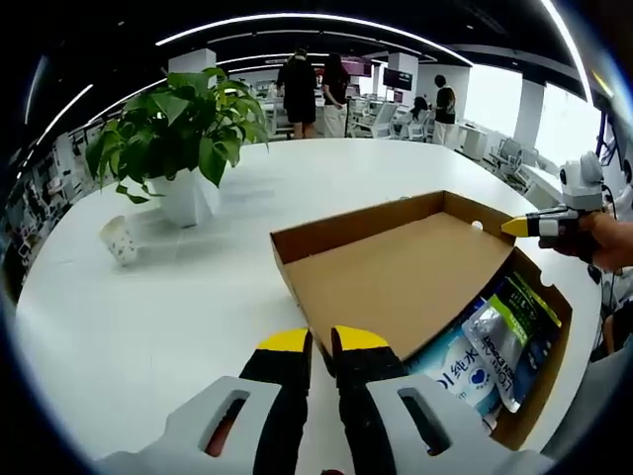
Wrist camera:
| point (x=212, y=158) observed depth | 0.242 m. |
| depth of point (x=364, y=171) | 0.584 m. |
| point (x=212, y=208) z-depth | 0.393 m. |
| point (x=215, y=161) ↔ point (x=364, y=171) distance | 0.439 m. |
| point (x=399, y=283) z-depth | 0.191 m. |
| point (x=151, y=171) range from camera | 0.241 m. |
